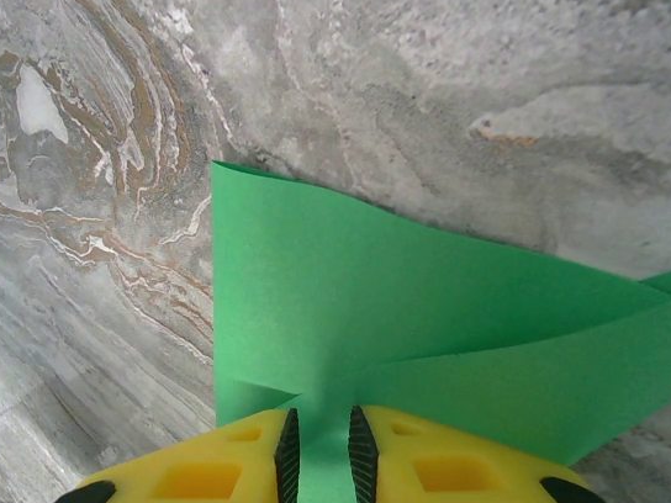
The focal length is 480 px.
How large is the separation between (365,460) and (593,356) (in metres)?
0.039

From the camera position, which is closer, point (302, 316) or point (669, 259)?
point (669, 259)

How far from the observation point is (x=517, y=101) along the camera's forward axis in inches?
2.38

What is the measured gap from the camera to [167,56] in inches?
3.51

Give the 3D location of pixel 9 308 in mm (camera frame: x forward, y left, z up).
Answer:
(172, 119, -21)

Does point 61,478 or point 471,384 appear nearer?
point 471,384

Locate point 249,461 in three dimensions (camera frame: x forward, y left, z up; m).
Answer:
(0.069, 0.012, -0.030)

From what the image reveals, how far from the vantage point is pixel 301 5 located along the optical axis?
7.1 centimetres

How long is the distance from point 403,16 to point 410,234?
30 millimetres

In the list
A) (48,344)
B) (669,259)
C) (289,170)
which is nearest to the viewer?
(669,259)

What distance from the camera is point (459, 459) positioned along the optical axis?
0.234ft

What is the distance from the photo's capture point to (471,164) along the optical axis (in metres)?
0.066

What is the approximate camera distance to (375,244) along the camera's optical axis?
3.03 inches

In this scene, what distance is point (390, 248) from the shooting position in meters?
0.076

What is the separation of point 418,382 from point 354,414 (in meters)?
0.017

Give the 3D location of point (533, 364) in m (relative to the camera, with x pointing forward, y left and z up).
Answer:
(0.068, -0.028, -0.016)

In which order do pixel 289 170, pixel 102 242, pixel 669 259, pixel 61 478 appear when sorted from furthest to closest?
pixel 61 478 > pixel 102 242 > pixel 289 170 > pixel 669 259

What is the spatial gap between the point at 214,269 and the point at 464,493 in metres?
0.063

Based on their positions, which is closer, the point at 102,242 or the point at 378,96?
the point at 378,96

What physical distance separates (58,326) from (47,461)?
93 mm

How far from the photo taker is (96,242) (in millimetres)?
124

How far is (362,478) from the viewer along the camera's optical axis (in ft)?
0.270
